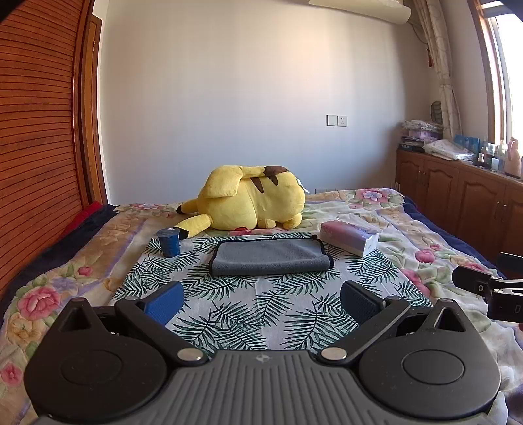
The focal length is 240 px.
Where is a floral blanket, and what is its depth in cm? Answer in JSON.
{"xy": [413, 257], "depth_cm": 64.7}
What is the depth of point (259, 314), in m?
0.432
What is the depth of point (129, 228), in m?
0.806
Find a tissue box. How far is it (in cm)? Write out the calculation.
Position in the image: (360, 241)
Edge pixels: (345, 250), (352, 224)
Apparent size = sqrt((352 - 345)^2 + (250 - 224)^2) = 27 px
Physical size ≈ 7.5 cm
Distance from the camera = focal length * physical size / apparent size = 240 * 7.5 / 27 = 66.7 cm
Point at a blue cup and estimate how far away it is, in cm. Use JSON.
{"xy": [167, 236], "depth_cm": 61.4}
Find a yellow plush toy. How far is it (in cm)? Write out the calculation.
Position in the image: (237, 196)
Edge pixels: (236, 165), (241, 227)
Apparent size = sqrt((241 - 236)^2 + (227 - 165)^2) = 62 px
Physical size ≈ 21.8 cm
Distance from the camera = focal length * physical size / apparent size = 240 * 21.8 / 62 = 84.4 cm
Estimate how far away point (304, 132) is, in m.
1.765
